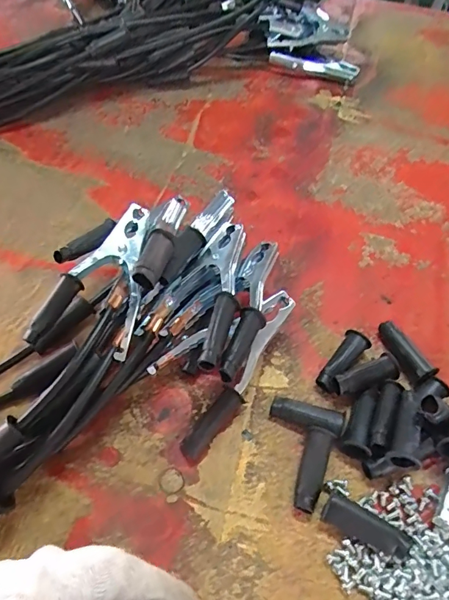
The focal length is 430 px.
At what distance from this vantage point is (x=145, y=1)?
71.0 centimetres

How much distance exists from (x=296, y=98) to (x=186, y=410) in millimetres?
510

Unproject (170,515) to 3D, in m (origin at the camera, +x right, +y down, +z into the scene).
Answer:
(-0.040, 0.161, 0.320)

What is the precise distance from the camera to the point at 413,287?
456 mm

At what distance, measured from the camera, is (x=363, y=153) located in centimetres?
58.4

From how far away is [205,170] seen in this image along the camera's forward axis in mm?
546

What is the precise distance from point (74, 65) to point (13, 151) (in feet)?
0.465

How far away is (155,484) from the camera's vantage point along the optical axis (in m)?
0.332

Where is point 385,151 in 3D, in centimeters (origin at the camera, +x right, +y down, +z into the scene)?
(22.2, -20.4, 58.9)

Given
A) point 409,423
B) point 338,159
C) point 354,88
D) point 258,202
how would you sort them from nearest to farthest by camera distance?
1. point 409,423
2. point 258,202
3. point 338,159
4. point 354,88

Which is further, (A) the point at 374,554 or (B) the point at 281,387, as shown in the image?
(B) the point at 281,387

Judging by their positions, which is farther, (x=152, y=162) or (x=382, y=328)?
(x=152, y=162)

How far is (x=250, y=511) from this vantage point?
0.325 meters

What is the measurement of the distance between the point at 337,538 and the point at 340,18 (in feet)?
2.959

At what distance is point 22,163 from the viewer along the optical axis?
53.3 cm

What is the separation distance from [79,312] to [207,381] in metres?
0.136

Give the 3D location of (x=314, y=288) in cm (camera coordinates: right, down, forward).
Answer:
(9.4, -1.2, 44.6)

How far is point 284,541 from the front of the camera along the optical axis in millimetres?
315

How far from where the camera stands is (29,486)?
0.326 metres

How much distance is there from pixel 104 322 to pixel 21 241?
0.184 metres

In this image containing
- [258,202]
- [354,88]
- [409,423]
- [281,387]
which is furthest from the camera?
[354,88]

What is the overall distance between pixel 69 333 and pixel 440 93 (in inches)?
26.43

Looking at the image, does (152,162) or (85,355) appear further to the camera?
(152,162)
